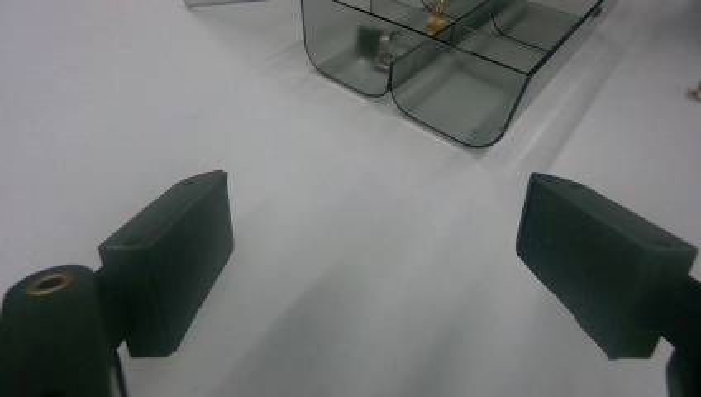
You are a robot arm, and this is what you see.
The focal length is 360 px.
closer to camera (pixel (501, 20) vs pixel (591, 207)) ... pixel (591, 207)
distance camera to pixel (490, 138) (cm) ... 16.5
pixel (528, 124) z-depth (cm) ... 18.7
